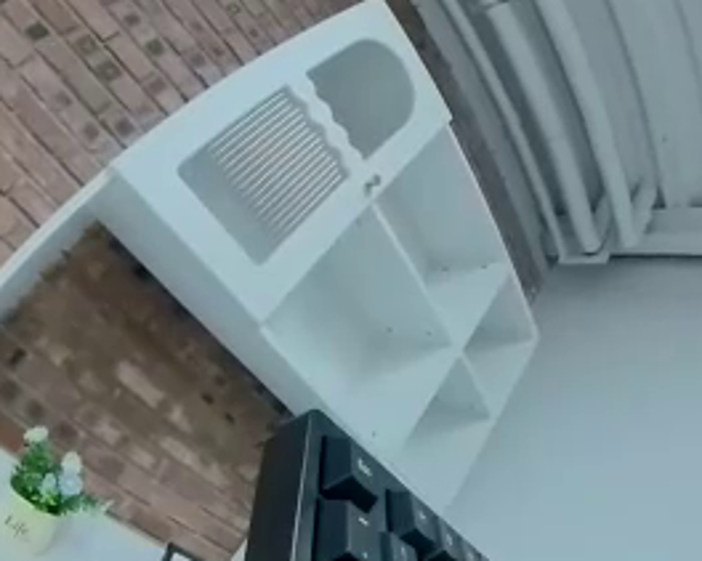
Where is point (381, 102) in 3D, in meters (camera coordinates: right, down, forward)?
(0.062, -0.360, 0.810)

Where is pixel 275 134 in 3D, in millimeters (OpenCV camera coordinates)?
(-117, -234, 637)

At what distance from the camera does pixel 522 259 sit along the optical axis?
174.9 centimetres

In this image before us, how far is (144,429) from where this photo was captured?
741mm

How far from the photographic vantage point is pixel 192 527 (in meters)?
0.776

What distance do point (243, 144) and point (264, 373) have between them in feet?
1.434

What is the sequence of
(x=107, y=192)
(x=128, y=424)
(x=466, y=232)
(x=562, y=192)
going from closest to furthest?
(x=107, y=192) → (x=128, y=424) → (x=466, y=232) → (x=562, y=192)

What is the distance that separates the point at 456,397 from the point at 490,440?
0.453m

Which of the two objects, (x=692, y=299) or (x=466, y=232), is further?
(x=692, y=299)

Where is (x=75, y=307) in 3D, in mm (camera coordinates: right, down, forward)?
(-527, 30, 684)

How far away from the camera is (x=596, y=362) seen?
1388 mm

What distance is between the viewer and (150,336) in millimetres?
772

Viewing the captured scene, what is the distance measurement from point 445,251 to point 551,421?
738mm

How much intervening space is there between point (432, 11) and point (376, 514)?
1.682 metres

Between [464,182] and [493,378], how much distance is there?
1.866 feet

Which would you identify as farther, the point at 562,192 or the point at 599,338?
the point at 562,192

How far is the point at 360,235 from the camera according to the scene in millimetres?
842

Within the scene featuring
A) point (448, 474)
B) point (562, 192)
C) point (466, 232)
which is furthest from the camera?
point (562, 192)

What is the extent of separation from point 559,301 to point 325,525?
1882mm

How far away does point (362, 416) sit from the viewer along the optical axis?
35.03 inches

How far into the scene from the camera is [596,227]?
1.557m

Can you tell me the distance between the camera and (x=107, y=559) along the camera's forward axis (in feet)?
1.877

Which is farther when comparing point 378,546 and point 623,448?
point 623,448
